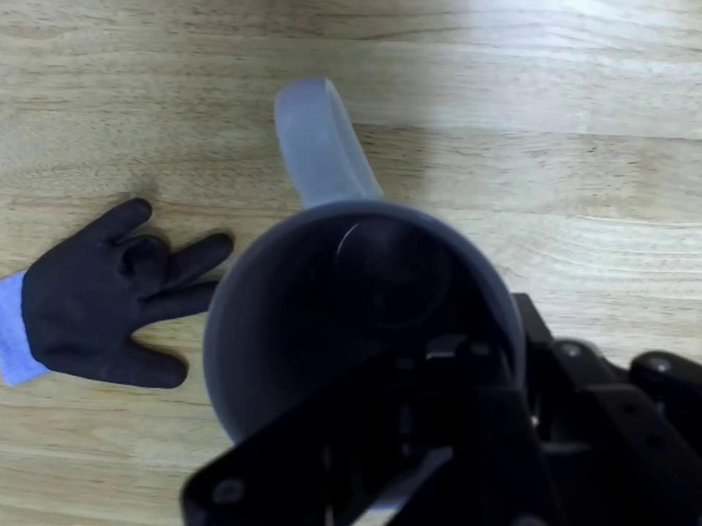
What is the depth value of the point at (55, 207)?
Somewhere near 0.385 m.

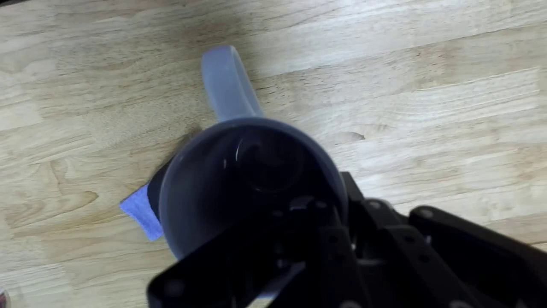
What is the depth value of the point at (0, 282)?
Somewhere near 0.480 m.

